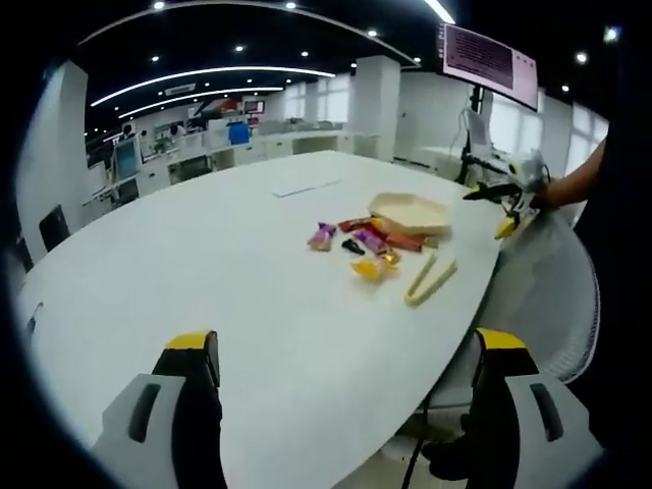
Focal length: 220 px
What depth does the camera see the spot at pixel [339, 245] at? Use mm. 415 mm
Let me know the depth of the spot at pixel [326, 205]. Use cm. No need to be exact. 58 cm
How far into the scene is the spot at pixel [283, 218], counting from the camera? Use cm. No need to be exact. 50 cm
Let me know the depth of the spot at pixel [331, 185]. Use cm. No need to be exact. 72 cm
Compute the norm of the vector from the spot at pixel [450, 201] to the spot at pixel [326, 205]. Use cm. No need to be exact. 43 cm
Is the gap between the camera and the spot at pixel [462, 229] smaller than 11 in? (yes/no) No
